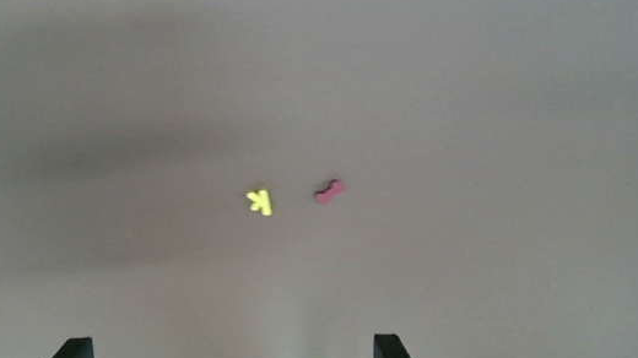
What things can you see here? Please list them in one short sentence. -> I can see a yellow K-shaped piece, a pink bone-like piece, a grey surface and two dark gripper tips.
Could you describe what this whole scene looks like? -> Two small, brightly coloured pieces lie on a plain grey surface, one yellow and shaped like a letter K, the other pink and shaped a bit like a bone. The rest of the surface is empty, with soft shadows toward the left. Two dark gripper tips poke in at the bottom edge.
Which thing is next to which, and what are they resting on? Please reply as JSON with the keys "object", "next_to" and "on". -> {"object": "yellow piece", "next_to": "pink piece", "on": "grey surface"}
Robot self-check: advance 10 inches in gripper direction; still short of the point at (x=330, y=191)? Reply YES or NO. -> YES
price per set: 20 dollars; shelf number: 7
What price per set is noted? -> 20 dollars
